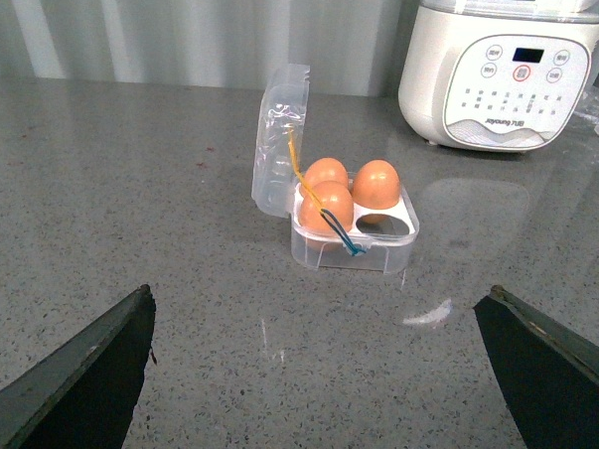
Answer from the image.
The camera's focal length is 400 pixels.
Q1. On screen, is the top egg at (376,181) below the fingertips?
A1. no

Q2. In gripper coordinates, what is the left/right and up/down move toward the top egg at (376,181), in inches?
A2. right 2.9 inches and down 2.8 inches

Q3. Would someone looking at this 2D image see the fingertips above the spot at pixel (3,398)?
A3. yes

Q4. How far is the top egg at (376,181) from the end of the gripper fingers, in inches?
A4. 9.7 inches

